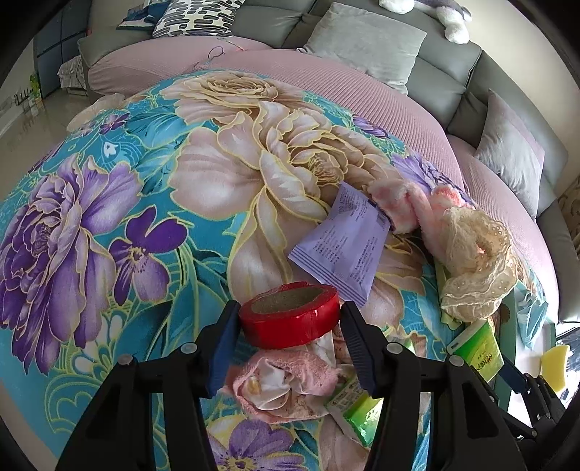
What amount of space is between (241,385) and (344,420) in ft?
0.183

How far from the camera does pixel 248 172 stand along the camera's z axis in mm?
189

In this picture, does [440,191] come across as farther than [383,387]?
Yes

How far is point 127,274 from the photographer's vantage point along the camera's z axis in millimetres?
123

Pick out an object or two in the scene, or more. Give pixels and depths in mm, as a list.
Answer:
- floral blanket [109,217]: 137 mm
- pink fluffy cloth [406,207]: 181 mm
- red tape roll [290,314]: 96 mm
- crumpled pink cloth [290,384]: 96 mm
- purple sachet [343,243]: 152 mm

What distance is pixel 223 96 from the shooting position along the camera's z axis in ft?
0.800

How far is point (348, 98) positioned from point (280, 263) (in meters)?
0.397

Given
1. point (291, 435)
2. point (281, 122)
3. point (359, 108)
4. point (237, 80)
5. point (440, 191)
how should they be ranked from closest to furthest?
point (291, 435) → point (440, 191) → point (281, 122) → point (237, 80) → point (359, 108)

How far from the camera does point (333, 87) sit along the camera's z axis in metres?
0.378

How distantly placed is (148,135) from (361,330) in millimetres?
260

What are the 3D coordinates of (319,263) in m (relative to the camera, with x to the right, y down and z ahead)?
(0.020, 0.009, 0.146)

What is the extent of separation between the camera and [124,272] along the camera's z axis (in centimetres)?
12.3

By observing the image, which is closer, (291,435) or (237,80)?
(291,435)

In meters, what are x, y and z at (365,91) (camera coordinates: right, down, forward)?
(0.183, -0.382, 0.414)

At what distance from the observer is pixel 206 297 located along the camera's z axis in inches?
5.26

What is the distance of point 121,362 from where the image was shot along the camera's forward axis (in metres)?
0.058

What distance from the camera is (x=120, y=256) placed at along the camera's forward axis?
0.417 feet

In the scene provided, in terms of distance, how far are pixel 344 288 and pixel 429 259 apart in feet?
0.384
